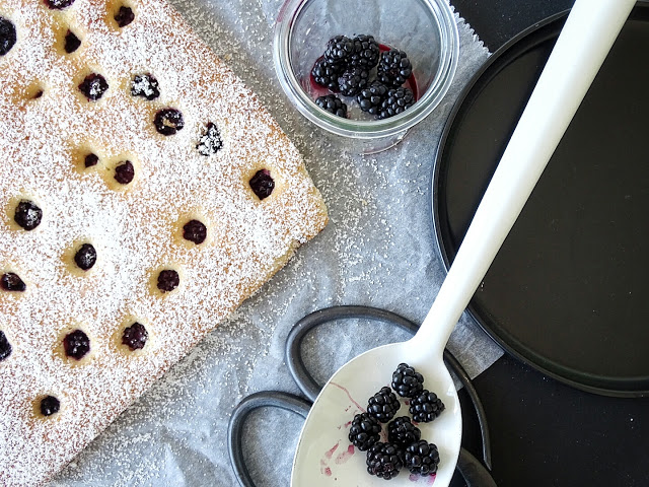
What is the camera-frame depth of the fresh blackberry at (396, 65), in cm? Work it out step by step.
Edges: (394, 48), (394, 87)
Actual size across the line of sight ≈ 2.2 cm
Size in pixels = 87 - 48 = 39 px
Focal length ≈ 590 px
Distance from the camera = focal length · actual size / size in pixels = 590 · 2.2 / 39 = 33.3 cm
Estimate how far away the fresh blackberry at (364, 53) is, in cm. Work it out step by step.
Edges: (368, 35), (368, 71)
Actual size across the line of sight ≈ 2.0 cm
Size in pixels = 71 - 35 = 36 px
Distance from the camera = focal length · actual size / size in pixels = 590 · 2.0 / 36 = 32.8 cm
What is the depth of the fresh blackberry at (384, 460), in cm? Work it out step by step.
Edges: (386, 442), (386, 480)
Actual size across the line of sight ≈ 2.0 cm
Size in pixels = 480 - 442 = 38 px
Distance from the camera = focal length · actual size / size in pixels = 590 · 2.0 / 38 = 31.1 cm
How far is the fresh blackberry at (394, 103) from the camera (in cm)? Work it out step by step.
Edges: (377, 116), (415, 97)
Actual size across the line of sight ≈ 2.4 cm
Size in pixels = √((415 - 377)² + (116 - 97)²) = 42 px
Distance from the camera = focal length · actual size / size in pixels = 590 · 2.4 / 42 = 33.7 cm
